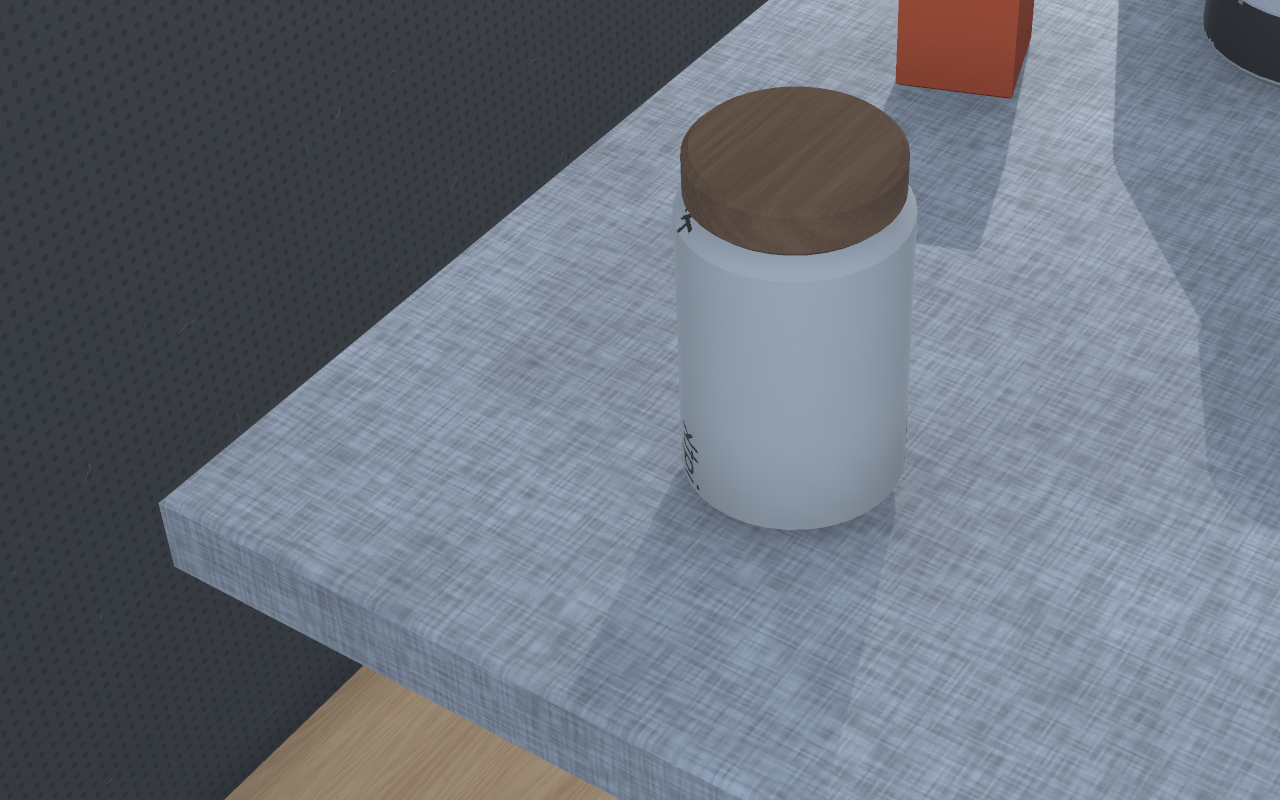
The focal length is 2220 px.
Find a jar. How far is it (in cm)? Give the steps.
Pixel: (794, 306)
Edges: (794, 87), (794, 529)
Apparent size = 529 - 87 = 442 px
True size ~ 12.1 cm
Depth = focal length * true size / apparent size = 2220 * 12.1 / 442 = 60.8 cm
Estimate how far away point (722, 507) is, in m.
0.622
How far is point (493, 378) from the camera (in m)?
0.682
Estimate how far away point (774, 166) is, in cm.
56.5
